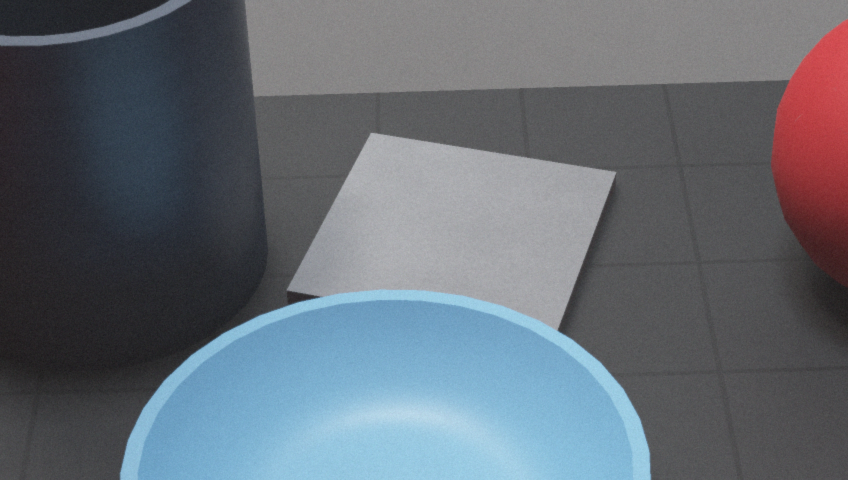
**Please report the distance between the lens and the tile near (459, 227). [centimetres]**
43.5

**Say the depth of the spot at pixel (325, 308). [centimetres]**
39.1

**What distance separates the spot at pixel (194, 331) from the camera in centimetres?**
41.2

